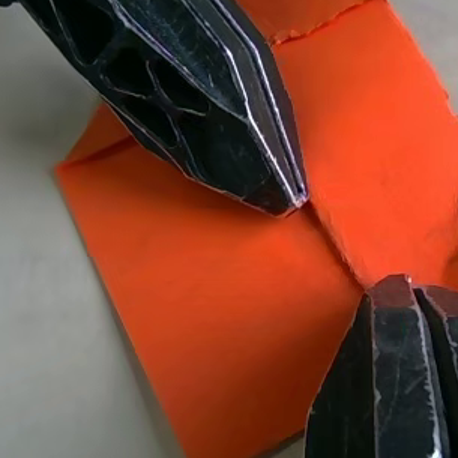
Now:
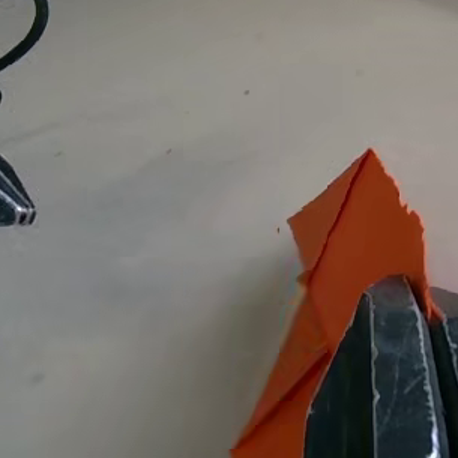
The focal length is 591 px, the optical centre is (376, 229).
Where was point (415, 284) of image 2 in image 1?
on the gripper
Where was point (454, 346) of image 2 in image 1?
on the gripper
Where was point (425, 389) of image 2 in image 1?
on the gripper
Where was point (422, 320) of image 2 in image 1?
on the gripper
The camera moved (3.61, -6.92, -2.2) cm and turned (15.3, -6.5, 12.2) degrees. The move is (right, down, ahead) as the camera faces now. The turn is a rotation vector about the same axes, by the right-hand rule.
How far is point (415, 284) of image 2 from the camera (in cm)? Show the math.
Match in image 1: it moves with the camera, so can't triangulate
Depth ≈ 9.1 cm
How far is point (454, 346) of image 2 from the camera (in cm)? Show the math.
Match in image 1: it moves with the camera, so can't triangulate
Depth ≈ 7.2 cm
